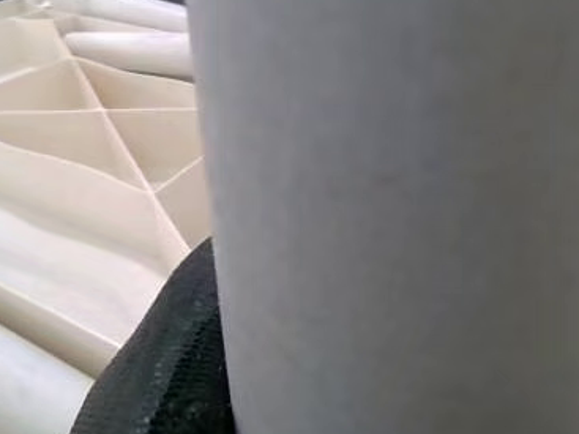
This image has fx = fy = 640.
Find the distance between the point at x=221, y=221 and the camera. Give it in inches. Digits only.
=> 2
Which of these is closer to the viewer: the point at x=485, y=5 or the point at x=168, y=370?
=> point at x=485, y=5
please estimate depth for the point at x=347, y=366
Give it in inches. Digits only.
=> 2
